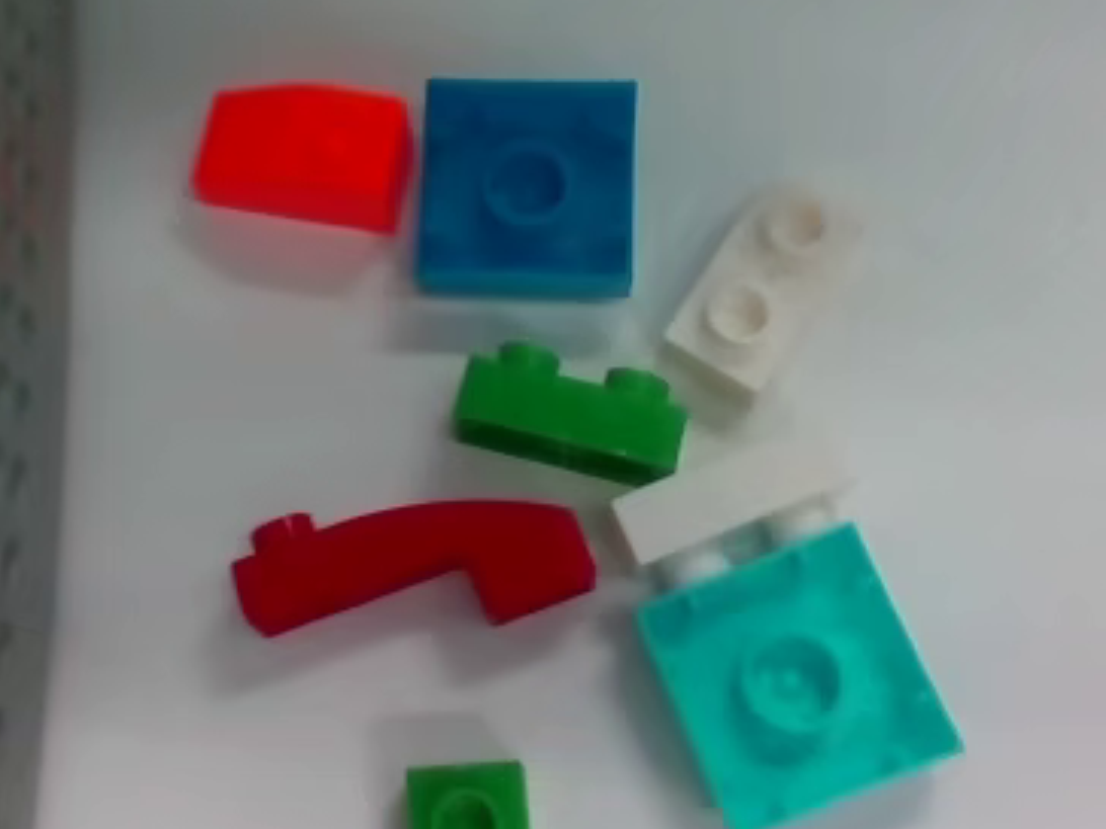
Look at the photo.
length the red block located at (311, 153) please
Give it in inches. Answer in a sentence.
At full length, the red block located at (311, 153) measures close to 1.3 inches.
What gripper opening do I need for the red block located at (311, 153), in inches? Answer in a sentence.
The red block located at (311, 153) measures 0.8 inches across.
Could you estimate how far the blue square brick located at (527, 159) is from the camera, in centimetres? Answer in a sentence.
The blue square brick located at (527, 159) has a depth from the camera of 27.7 centimetres.
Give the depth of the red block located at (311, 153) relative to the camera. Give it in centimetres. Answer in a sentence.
In this image, the depth of the red block located at (311, 153) is roughly 27.5 centimetres.
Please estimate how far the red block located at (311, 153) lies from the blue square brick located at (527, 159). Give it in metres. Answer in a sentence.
A straight line from the red block located at (311, 153) to the blue square brick located at (527, 159) would be 0.032 metres long.
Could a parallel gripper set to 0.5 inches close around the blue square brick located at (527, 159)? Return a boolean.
False
